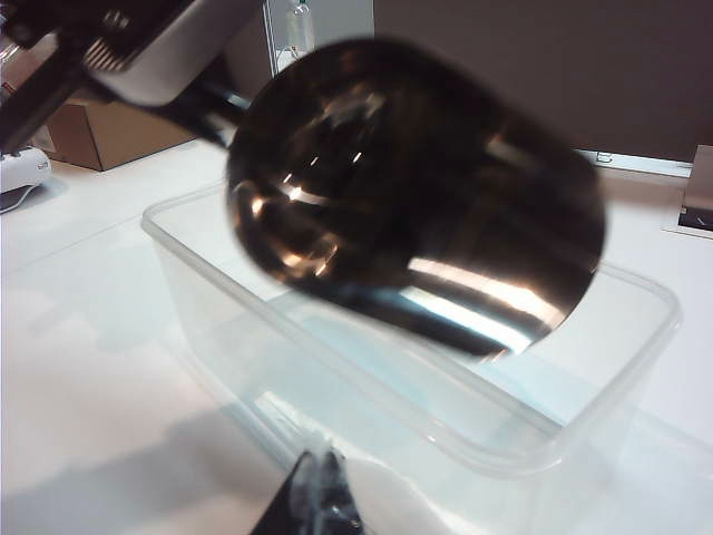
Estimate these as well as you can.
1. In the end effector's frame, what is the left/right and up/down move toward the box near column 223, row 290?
left: 6.1 cm / down: 3.2 cm
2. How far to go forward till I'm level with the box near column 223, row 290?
about 14.8 cm
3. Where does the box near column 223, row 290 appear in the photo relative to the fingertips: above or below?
above
